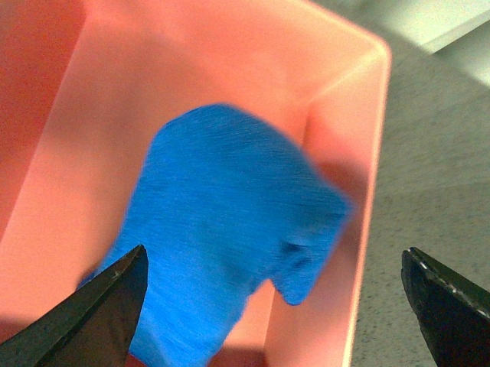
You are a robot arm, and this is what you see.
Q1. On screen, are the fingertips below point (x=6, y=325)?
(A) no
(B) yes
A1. A

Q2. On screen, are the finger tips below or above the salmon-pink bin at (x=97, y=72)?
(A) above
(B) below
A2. B

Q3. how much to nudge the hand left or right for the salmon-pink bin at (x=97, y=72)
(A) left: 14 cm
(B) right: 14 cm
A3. A

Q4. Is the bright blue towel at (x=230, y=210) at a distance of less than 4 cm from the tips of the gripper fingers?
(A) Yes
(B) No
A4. B

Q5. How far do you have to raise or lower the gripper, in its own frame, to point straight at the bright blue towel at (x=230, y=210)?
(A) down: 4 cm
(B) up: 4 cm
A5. A

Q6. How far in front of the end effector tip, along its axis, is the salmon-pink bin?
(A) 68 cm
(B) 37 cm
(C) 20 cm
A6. C

